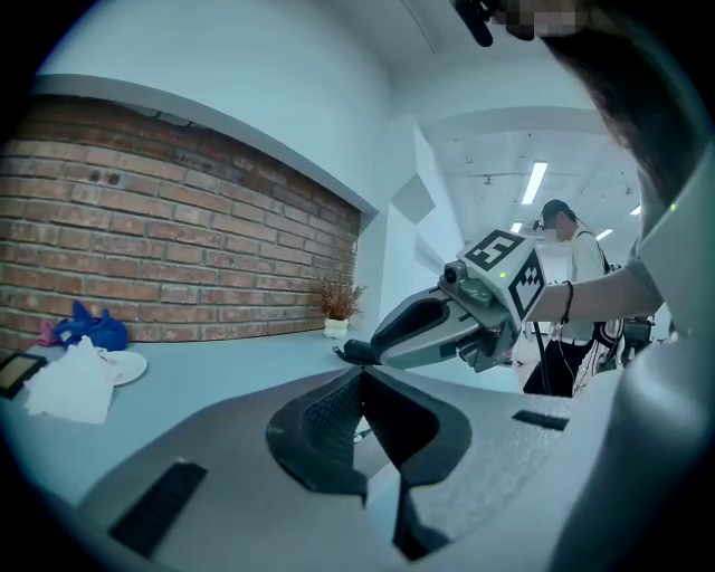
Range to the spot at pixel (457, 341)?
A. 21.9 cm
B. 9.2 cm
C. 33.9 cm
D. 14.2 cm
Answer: D.
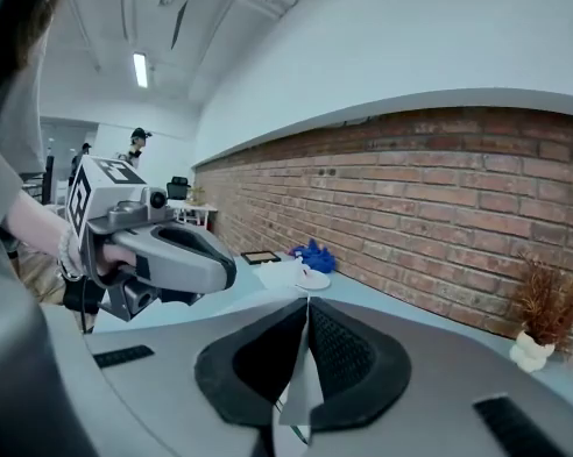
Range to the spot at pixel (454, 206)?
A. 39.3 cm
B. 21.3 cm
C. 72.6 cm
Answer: A.
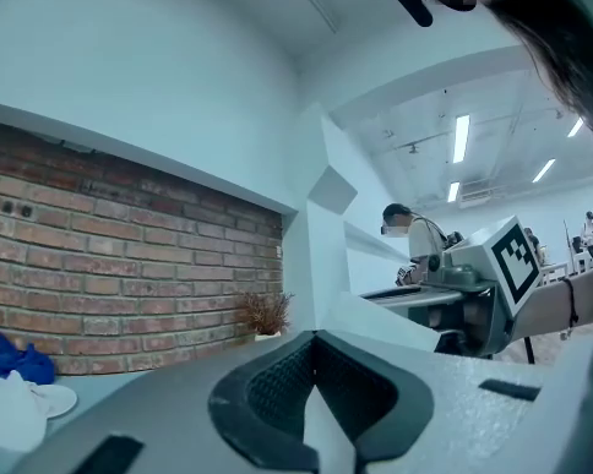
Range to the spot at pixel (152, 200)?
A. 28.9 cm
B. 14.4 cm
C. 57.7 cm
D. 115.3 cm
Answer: C.
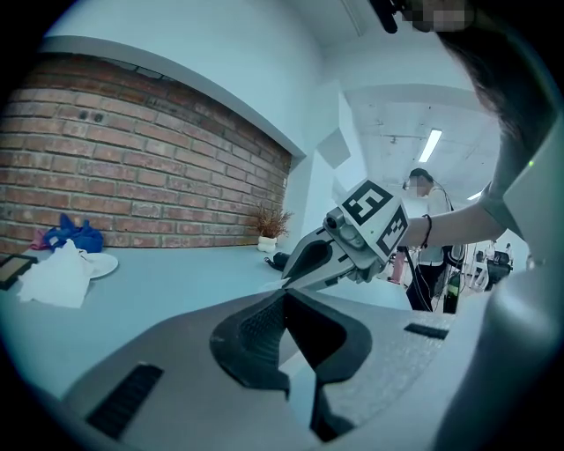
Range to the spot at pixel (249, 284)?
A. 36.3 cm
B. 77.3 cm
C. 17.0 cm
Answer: A.
